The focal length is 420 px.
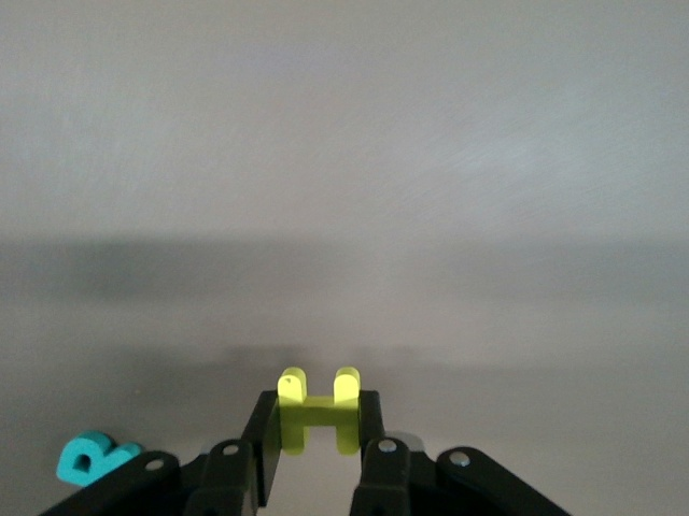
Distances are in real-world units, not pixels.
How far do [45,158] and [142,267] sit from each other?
6.8cm

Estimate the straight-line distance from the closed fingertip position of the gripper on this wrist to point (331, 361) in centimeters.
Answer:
4.4

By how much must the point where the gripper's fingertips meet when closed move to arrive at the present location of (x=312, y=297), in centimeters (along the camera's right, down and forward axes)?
(-0.6, -4.1, 3.9)

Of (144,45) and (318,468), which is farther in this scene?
(318,468)

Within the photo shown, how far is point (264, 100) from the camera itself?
193 mm

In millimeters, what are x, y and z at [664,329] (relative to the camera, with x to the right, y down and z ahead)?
(159, 35, 207)

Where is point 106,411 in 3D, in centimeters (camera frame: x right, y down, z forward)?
(-12.2, 7.7, 20.9)

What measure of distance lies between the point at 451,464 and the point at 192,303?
0.144 meters

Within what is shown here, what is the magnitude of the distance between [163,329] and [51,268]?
6.1cm

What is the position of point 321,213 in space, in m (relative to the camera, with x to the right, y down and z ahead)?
(-0.012, -0.022, 0.199)

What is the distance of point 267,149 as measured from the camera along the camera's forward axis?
19.6cm

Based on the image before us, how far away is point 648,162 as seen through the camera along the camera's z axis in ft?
0.649

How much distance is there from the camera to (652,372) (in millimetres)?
209

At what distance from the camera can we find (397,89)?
0.193 metres

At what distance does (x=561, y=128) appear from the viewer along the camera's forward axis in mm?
196

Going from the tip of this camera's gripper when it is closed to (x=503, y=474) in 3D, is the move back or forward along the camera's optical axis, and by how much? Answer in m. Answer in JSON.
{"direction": "back", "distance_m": 0.062}

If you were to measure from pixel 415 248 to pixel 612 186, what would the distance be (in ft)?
0.327

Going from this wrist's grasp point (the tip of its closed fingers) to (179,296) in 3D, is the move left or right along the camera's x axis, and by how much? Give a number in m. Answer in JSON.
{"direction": "left", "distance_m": 0.071}

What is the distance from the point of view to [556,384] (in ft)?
0.686

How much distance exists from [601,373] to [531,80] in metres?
0.149

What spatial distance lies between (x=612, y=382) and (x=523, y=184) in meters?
0.111

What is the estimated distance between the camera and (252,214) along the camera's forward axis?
0.199 m

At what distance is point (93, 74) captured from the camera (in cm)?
19.1
